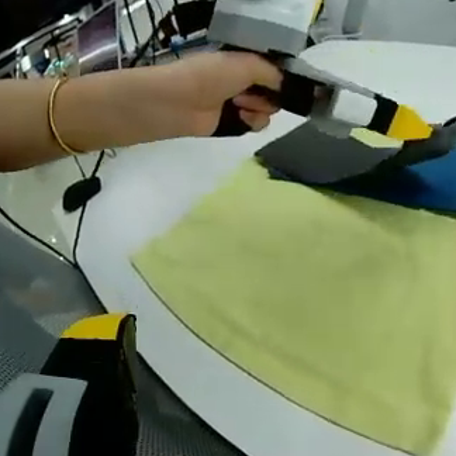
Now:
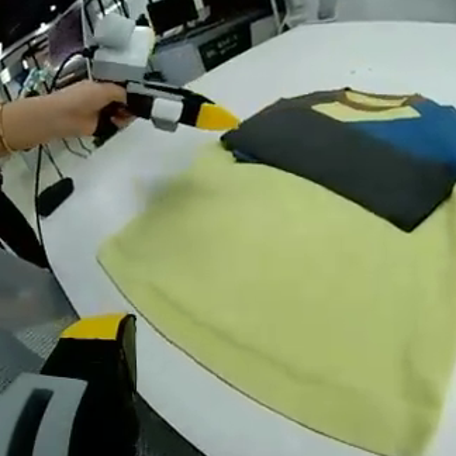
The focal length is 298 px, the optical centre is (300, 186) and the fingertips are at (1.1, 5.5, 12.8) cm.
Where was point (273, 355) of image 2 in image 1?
[300, 356]
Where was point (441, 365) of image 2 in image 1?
[451, 373]
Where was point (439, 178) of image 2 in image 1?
out of view
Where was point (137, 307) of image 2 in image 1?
[170, 307]
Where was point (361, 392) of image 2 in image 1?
[379, 393]
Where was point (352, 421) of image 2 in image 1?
[366, 416]
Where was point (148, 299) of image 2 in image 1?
[181, 300]
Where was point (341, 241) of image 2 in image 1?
[366, 259]
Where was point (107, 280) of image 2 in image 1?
[140, 280]
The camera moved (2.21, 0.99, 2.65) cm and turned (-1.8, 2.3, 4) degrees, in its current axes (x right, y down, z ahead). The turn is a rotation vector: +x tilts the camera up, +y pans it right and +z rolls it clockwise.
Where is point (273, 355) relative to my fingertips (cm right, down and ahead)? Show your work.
In image 1: (300, 356)
Lens distortion: too large to triangulate
Estimated depth: about 18.2 cm
Right of the camera: about -1.8 cm
Down from the camera: about 11.7 cm
Offset = (right, down, depth) - fingertips = (-1.8, 11.7, 18.2) - (1.1, 5.5, 12.8) = (-2.9, 6.2, 5.4) cm
Between the fingers? no
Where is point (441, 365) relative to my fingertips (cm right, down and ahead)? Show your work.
In image 1: (451, 373)
Lens distortion: too large to triangulate
Estimated depth: about 15.0 cm
Right of the camera: about 9.0 cm
Down from the camera: about 11.5 cm
Offset = (right, down, depth) - fingertips = (9.0, 11.5, 15.0) - (1.1, 5.5, 12.8) = (7.9, 6.0, 2.2) cm
Between the fingers? no
